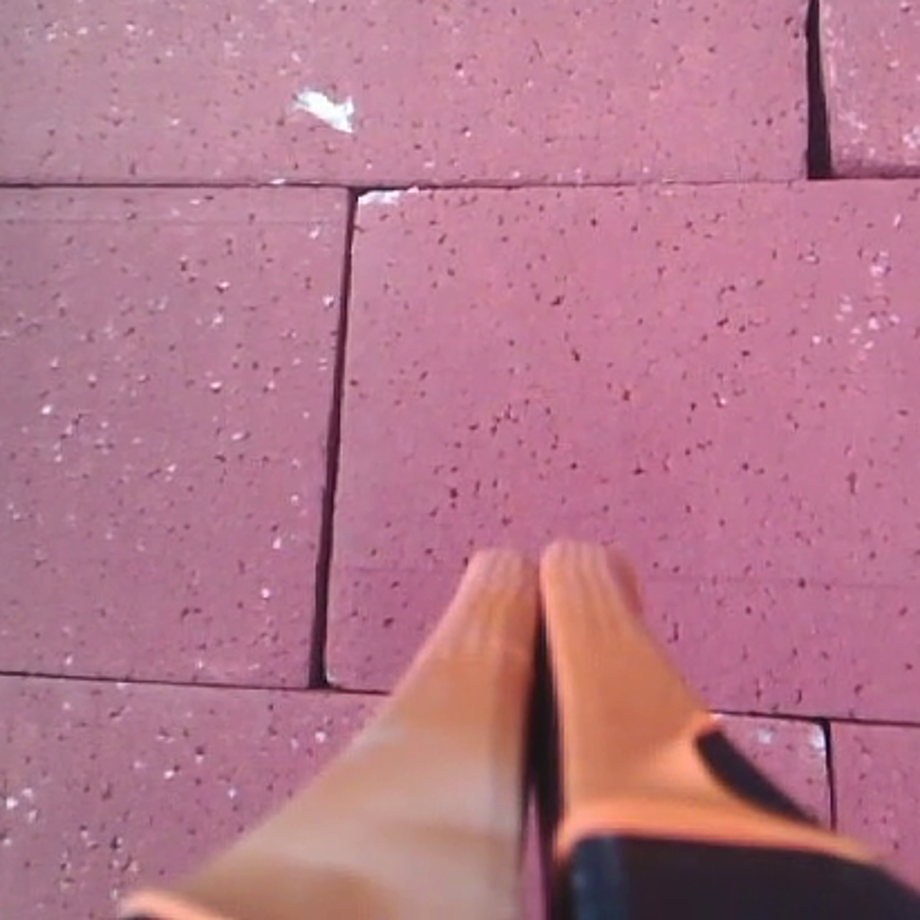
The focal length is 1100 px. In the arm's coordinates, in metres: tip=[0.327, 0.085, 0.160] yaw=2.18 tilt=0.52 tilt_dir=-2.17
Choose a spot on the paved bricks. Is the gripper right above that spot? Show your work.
Paved bricks: at (777, 386)
Spot straight below the gripper: (649, 553)
Offset right in the image ≈ 0.029 m
Offset up in the image ≈ 0.037 m
Image right, in the arm's axes = (cos(yaw), sin(yaw)) = (cos(2.18), sin(2.18)) = (-0.572, 0.820)
Image up, in the arm's axes = (-sin(yaw), cos(yaw)) = (-0.820, -0.572)
Move = offset right × image right + offset up × image up = 0.029 × (-0.572, 0.820) + 0.037 × (-0.820, -0.572) = (-0.047, 0.003) m
New position = tip + move = (0.327, 0.085) + (-0.047, 0.003) = (0.280, 0.088) m
Distance to move = √((-0.047)² + 0.003²) = 0.047 m
Lined up (within 0.02 m)? 0.047 ≥ 0.02, so no
